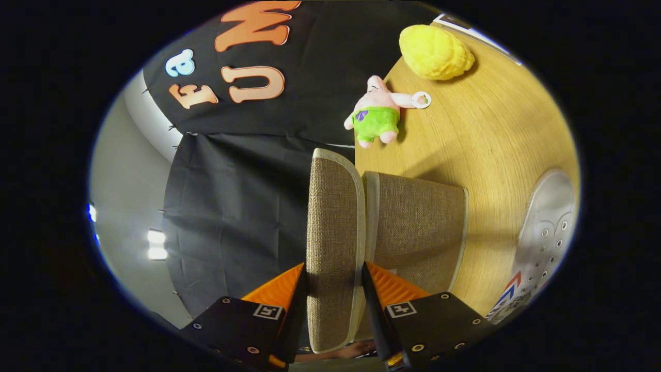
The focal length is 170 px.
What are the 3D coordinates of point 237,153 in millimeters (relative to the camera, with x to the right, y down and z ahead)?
(-638, -299, 956)

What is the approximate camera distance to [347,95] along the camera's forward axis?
67.1 cm

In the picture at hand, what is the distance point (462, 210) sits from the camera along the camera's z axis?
177 millimetres

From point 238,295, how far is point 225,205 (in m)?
0.675

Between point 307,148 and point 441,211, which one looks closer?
point 441,211

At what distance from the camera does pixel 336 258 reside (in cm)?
11.2

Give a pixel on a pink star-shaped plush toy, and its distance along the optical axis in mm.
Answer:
(379,111), 332 mm

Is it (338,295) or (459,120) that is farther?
(459,120)

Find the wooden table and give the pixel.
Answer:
(496, 144)

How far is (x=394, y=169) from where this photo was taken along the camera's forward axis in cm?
41.9

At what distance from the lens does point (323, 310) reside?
103mm

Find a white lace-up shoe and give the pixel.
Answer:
(547, 227)

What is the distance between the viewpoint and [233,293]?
0.745m

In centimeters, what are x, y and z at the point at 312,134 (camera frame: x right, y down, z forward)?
(-14.6, -42.8, 102.1)

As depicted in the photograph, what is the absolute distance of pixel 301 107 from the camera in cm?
78.0

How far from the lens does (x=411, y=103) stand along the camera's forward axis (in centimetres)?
30.3

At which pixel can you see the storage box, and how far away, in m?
[421,222], 0.145 m

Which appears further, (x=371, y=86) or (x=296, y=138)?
(x=296, y=138)

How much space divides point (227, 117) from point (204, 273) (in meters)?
1.175

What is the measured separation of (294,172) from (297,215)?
0.289m

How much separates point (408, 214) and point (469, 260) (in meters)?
0.151

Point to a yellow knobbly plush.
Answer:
(436,51)
